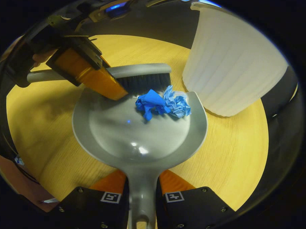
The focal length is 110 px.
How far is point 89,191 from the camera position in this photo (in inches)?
2.19

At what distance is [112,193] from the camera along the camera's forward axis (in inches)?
2.44

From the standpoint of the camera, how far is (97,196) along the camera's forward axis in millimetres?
53

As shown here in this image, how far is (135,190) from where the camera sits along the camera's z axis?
0.081m

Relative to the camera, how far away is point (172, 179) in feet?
0.321

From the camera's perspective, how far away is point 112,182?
8.6cm
